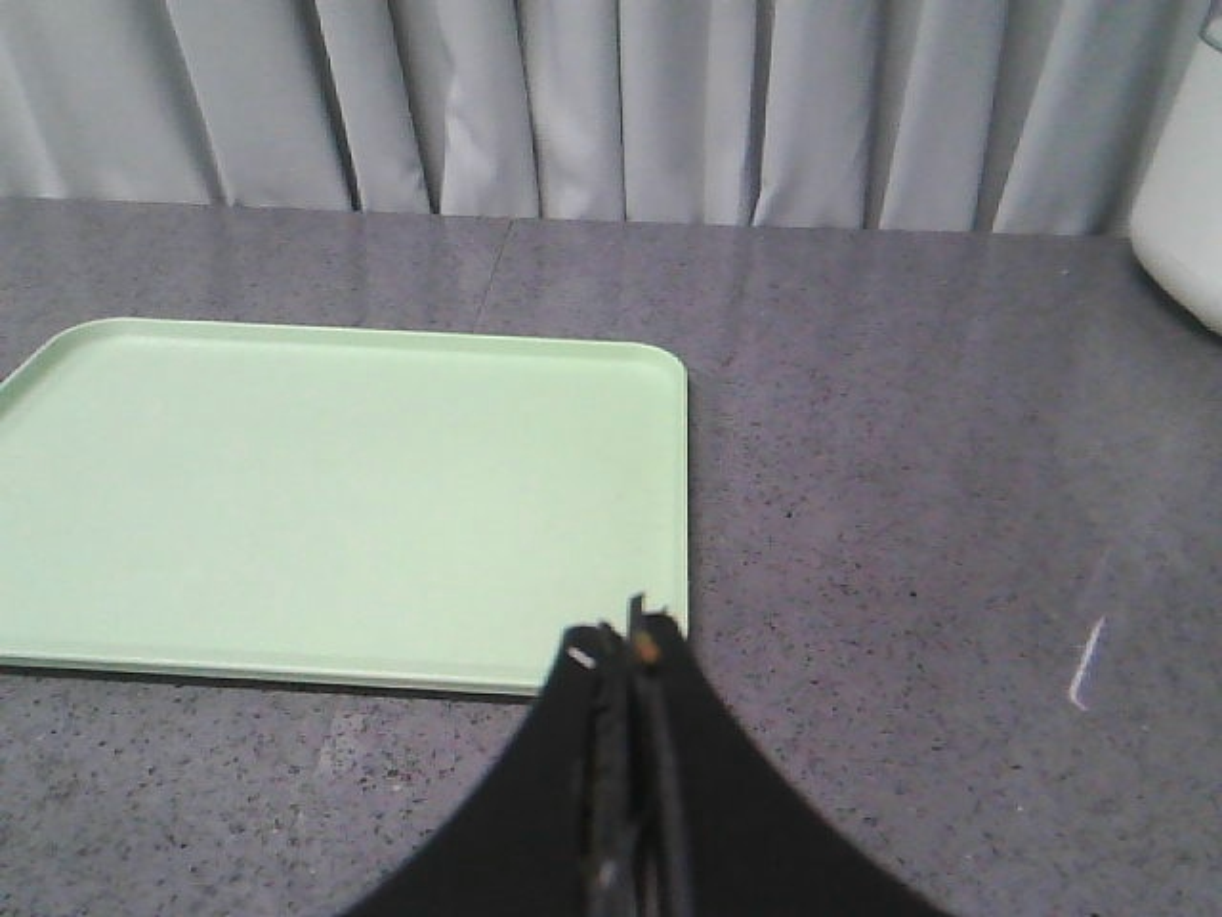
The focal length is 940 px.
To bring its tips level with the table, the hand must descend 0.20 m.
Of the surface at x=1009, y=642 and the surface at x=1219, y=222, the surface at x=1009, y=642 is lower.
